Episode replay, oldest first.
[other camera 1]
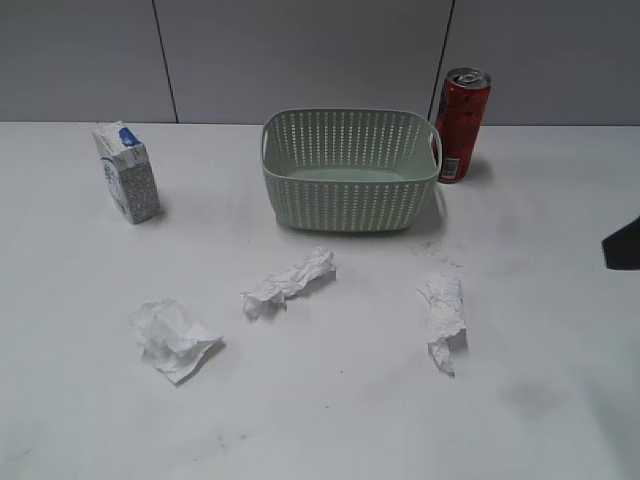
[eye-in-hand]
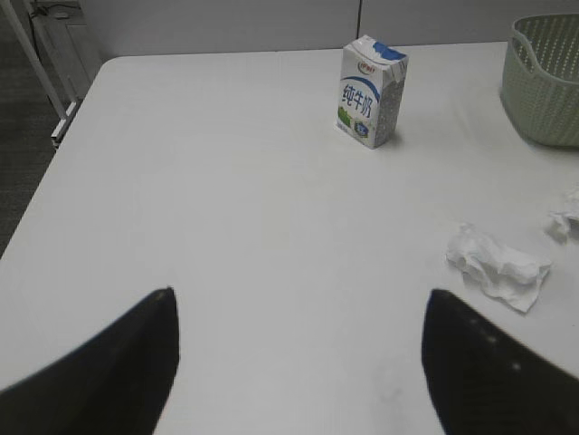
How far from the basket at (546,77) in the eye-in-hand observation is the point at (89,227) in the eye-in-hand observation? Around 497mm.
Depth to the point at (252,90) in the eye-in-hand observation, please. Around 625mm.
